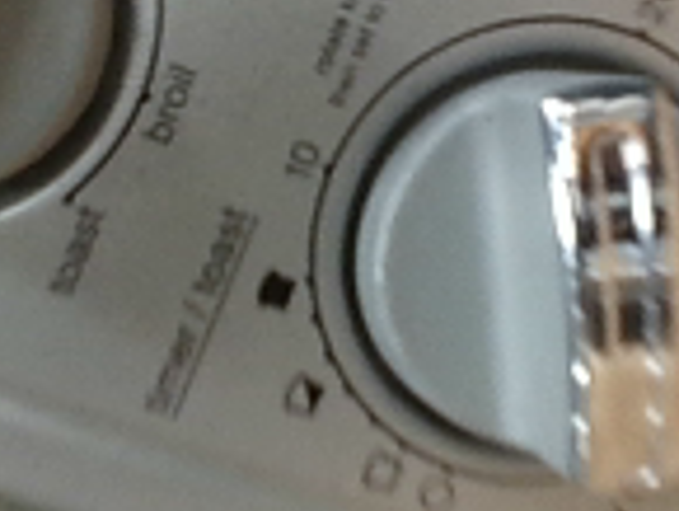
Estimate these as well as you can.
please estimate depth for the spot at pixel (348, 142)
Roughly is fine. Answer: about 128 mm
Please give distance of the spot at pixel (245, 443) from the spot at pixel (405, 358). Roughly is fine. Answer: about 17 mm
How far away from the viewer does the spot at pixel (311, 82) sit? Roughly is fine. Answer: about 126 mm
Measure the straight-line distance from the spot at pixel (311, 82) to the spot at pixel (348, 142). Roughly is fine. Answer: about 6 mm
